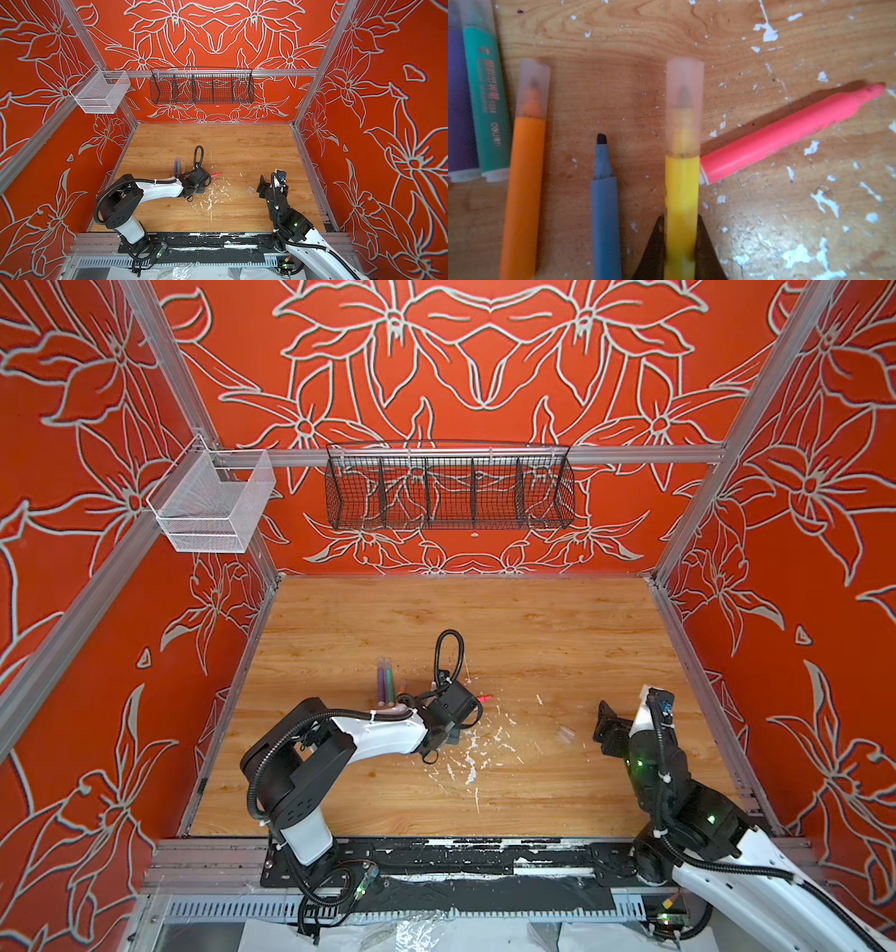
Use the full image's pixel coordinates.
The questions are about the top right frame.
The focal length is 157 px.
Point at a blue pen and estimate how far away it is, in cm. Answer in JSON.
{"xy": [604, 213], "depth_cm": 9.2}
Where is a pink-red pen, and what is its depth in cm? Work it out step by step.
Pixel: (787, 133)
Edges: (784, 118), (796, 142)
Span in the image = sqrt((796 - 784)**2 + (142 - 118)**2) = 27 px
Real span ~ 1.5 cm
Distance from the camera = focal length * real span / span in the image = 157 * 1.5 / 27 = 8.7 cm
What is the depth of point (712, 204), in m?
0.100
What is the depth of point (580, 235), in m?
0.102
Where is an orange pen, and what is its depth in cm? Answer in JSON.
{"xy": [523, 182], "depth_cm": 9.6}
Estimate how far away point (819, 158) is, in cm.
9.9
